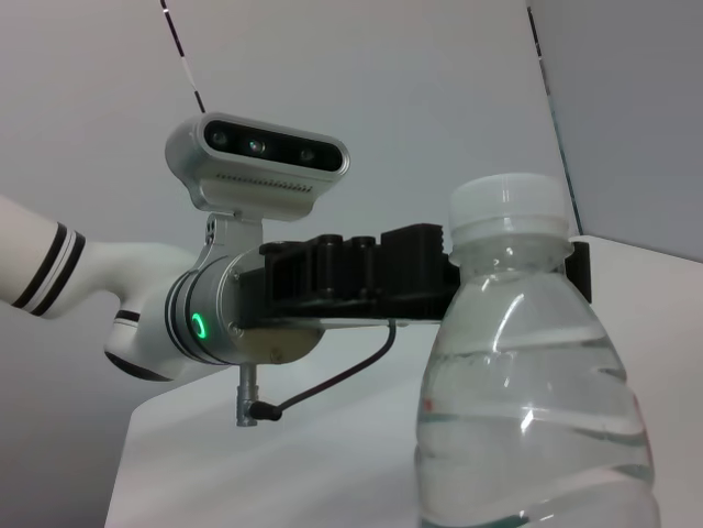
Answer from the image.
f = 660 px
Hey, which is nearer the camera, the point at [53, 361] or the point at [656, 349]?
=> the point at [656, 349]
I want to know how far the point at [53, 361] is from the point at [266, 114].
=> 38 cm
Judging from the image, how far is the point at [383, 366] from the point at [52, 108]?
=> 45 cm
Q: distance between the point at [559, 41] and the point at [15, 359]?
=> 72 cm
Estimate how far from the lens the point at [52, 108] is.
=> 72 cm
